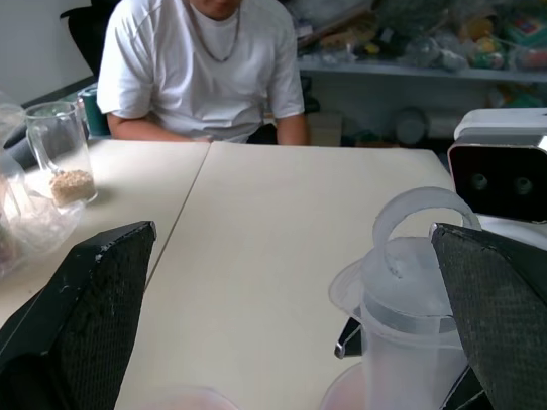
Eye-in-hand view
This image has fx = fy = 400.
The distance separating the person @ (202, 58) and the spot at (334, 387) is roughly 87 centimetres.
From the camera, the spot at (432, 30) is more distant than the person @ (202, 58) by 51 centimetres.
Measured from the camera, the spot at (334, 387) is 18 centimetres away.
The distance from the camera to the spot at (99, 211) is 50 centimetres.
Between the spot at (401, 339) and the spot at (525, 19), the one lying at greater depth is the spot at (525, 19).
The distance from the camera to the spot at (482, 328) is 8 centimetres.
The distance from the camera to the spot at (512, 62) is 133 centimetres.
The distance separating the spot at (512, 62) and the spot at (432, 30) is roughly 28 centimetres.
